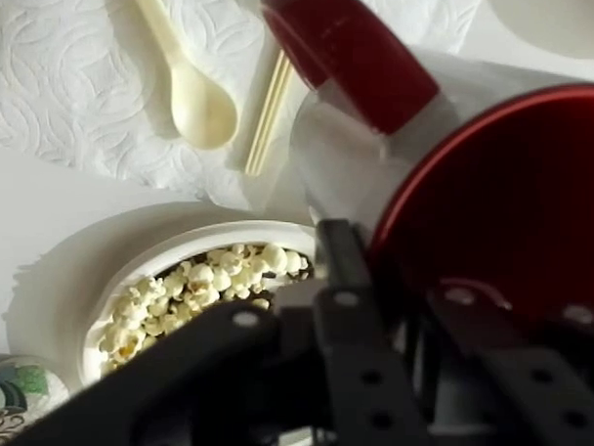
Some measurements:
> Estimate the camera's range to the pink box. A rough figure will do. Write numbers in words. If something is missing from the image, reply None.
None
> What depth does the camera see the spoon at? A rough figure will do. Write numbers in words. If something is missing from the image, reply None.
thirty-nine centimetres
